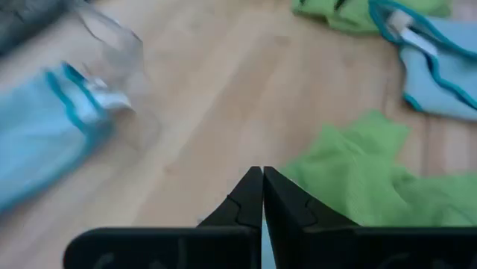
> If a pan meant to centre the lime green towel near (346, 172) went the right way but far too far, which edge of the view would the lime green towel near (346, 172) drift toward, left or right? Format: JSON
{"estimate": "left"}
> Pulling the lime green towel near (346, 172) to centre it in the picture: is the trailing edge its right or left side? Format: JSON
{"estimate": "right"}
